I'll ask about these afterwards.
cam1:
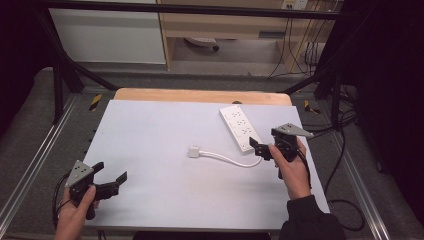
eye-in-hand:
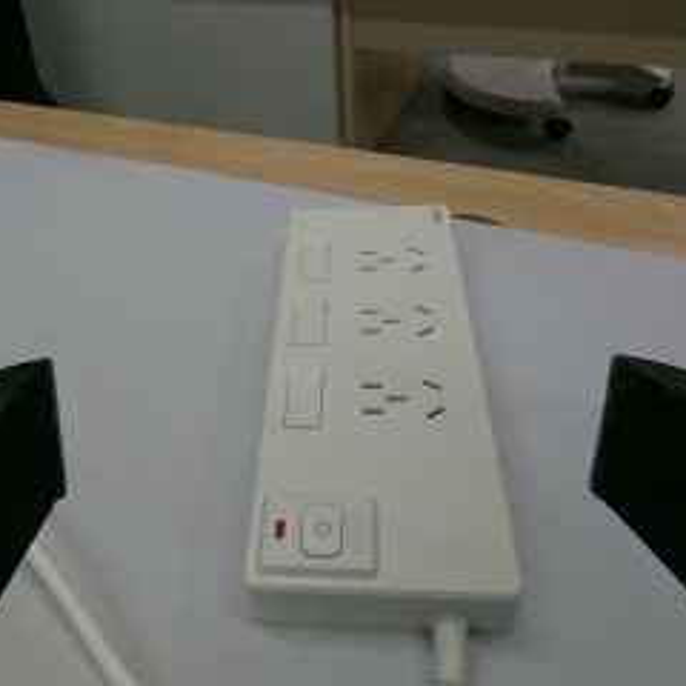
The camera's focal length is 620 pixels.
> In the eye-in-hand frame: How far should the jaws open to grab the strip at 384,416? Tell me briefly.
Approximately 83 millimeters.
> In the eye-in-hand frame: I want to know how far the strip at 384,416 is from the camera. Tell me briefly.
About 233 millimeters from the camera.
